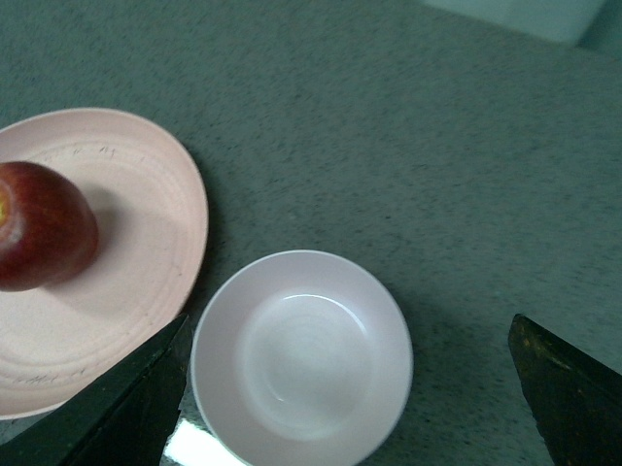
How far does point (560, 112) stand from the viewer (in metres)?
0.334

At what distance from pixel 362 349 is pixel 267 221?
121mm

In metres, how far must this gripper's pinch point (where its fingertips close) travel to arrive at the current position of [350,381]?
0.157

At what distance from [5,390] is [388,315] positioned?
0.820 ft

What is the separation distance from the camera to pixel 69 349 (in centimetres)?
26.3

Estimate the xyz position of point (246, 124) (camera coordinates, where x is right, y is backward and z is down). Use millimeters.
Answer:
(-58, -344, -101)

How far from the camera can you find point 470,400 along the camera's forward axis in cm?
24.2

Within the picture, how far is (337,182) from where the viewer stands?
0.315 metres

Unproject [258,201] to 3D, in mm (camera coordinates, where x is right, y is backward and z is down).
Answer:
(-43, -311, -29)

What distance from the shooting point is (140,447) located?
7.6 cm

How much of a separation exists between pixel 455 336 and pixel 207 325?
0.532 feet

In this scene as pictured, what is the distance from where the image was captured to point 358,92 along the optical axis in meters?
0.353

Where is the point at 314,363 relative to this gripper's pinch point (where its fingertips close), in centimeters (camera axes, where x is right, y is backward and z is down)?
(-0.6, -15.2, 6.0)

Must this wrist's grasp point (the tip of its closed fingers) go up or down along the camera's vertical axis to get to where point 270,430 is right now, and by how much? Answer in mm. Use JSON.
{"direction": "down", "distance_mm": 93}

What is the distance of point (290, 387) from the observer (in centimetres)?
24.8

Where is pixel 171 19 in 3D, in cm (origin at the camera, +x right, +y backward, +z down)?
(-14.9, -40.8, -23.2)

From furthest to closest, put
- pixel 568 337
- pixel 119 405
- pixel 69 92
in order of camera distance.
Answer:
pixel 69 92 → pixel 568 337 → pixel 119 405

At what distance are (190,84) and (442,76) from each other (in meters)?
0.238

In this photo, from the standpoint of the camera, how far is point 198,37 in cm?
39.5

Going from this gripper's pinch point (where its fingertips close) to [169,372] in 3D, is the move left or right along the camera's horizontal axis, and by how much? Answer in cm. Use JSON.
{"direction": "left", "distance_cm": 3.9}

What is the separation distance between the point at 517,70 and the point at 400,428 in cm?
32.7

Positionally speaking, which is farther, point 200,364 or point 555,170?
point 555,170

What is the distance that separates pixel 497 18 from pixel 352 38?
0.144 metres

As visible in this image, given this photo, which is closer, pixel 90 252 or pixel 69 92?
pixel 90 252

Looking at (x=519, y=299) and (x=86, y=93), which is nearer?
(x=519, y=299)

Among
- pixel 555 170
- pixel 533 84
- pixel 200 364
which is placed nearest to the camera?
pixel 200 364

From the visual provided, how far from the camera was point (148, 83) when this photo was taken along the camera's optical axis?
0.371 meters
